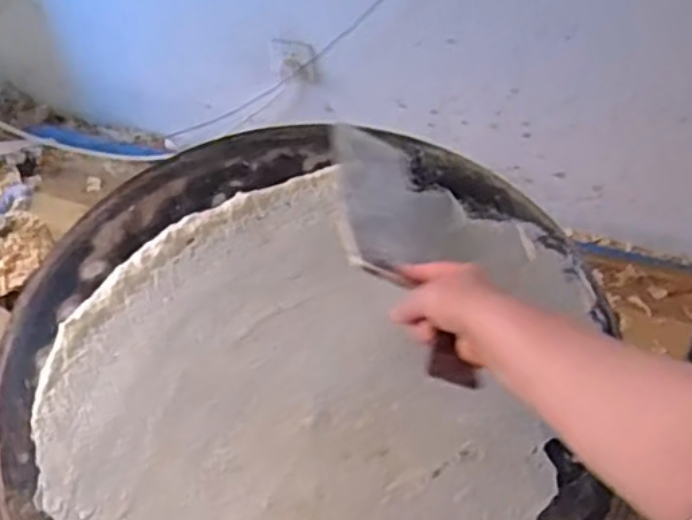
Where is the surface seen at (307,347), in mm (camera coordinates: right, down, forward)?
(-36, 78, 733)

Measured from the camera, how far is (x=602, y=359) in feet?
1.587

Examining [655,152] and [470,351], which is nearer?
[470,351]

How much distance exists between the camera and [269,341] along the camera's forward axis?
0.739 meters

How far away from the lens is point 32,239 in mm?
898

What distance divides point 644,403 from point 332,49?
1.102m

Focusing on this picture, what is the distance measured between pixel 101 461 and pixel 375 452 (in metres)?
0.232

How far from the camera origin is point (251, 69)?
5.077 ft

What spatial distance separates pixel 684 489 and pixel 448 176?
46.7 centimetres

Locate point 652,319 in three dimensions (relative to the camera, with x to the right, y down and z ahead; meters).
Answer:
(0.581, 0.108, 1.533)

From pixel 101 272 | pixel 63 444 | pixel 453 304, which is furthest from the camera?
pixel 101 272

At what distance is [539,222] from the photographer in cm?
82.0

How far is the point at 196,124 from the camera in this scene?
169.2 cm

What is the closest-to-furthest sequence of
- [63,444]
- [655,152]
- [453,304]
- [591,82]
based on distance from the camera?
[453,304] → [63,444] → [591,82] → [655,152]

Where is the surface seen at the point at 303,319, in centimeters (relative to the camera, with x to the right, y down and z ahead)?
(-4.1, 5.4, 75.0)

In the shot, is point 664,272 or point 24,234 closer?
point 24,234

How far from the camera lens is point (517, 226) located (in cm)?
82.3

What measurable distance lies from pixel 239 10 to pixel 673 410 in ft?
4.017

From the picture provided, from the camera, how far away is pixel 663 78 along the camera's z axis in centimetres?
125.6

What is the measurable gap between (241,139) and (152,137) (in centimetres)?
95.2

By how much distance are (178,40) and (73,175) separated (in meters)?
0.435

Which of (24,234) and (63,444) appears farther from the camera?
(24,234)

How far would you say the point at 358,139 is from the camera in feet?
2.658
